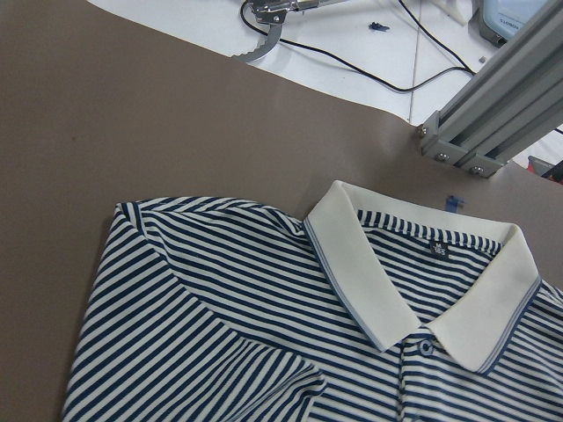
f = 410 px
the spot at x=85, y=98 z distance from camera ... 11.1 inches.
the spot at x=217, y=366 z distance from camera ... 9.2 inches.
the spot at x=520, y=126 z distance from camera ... 11.5 inches.
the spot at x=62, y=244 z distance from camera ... 9.5 inches.
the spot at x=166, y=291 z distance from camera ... 9.6 inches.
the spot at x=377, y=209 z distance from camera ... 11.8 inches.
